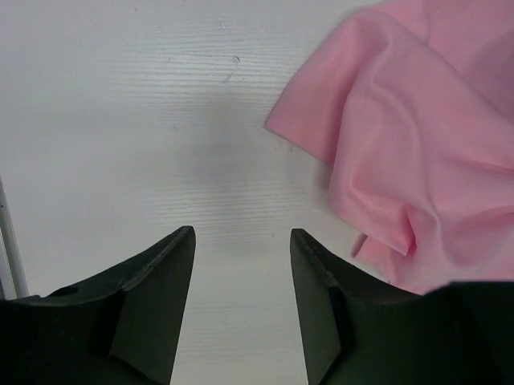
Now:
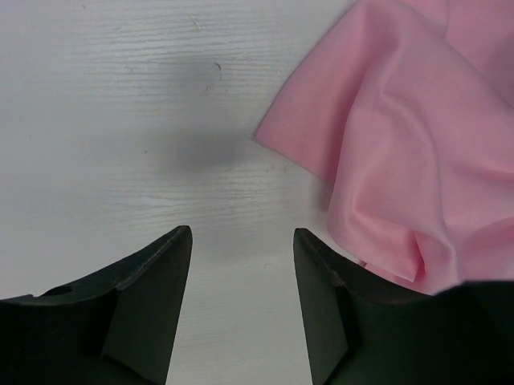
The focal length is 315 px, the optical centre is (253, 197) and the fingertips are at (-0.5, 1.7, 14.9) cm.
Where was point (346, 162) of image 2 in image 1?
[342, 143]
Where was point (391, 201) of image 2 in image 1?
[383, 179]
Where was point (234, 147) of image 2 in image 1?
[248, 131]
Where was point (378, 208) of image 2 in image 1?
[373, 186]
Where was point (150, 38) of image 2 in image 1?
[185, 35]
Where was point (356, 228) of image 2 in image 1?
[353, 202]
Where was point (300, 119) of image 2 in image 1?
[305, 107]
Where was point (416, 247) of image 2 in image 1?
[408, 224]
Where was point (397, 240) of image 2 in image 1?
[391, 217]
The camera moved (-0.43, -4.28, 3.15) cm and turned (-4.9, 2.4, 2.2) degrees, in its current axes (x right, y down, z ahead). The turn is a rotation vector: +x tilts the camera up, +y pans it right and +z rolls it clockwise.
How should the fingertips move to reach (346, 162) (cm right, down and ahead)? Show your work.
Same point in image 1: (342, 143)
Lens distortion: small
Corrected for the turn = (342, 143) rotated by (4.9, -2.4, -2.2) degrees = (327, 112)
Shift in y = 112 - 162 = -50 px
Pixels from centre = 112 - 197 = -85 px
Depth = (focal length * move down - pixels from centre * move ahead) / shift = (315 * (-4.28) - (-85) * 3.15) / (-50) = (-1348.2 - (-267.75)) / (-50) = -1080.45 / (-50) = 21.6 cm
Right of the camera = (x - centre x) * depth / focal length = (346 - 253) * 21.6 / 315 = 6.4 cm
Down from the camera = (y - centre y) * depth / focal length = (162 - 197) * 21.6 / 315 = -2.4 cm
Offset = (right, down, depth) - fingertips = (6.4, -2.4, 21.6) - (-0.5, 1.7, 14.9) = (6.9, -4.1, 6.7) cm
If I closed now, would that point be between the fingertips? no
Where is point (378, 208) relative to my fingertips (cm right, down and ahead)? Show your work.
Same point in image 1: (373, 186)
Lens distortion: small
Corrected for the turn = (373, 186) rotated by (4.9, -2.4, -2.2) degrees = (358, 155)
Shift in y = 155 - 208 = -53 px
Pixels from centre = 155 - 197 = -42 px
Depth = (focal length * move down - pixels from centre * move ahead) / shift = (315 * (-4.28) - (-42) * 3.15) / (-53) = (-1348.2 - (-132.3)) / (-53) = -1215.9 / (-53) = 22.9 cm
Right of the camera = (x - centre x) * depth / focal length = (378 - 253) * 22.9 / 315 = 9.1 cm
Down from the camera = (y - centre y) * depth / focal length = (208 - 197) * 22.9 / 315 = 0.8 cm
Offset = (right, down, depth) - fingertips = (9.1, 0.8, 22.9) - (-0.5, 1.7, 14.9) = (9.6, -0.9, 8.0) cm
If I closed now, would that point be between the fingertips? no
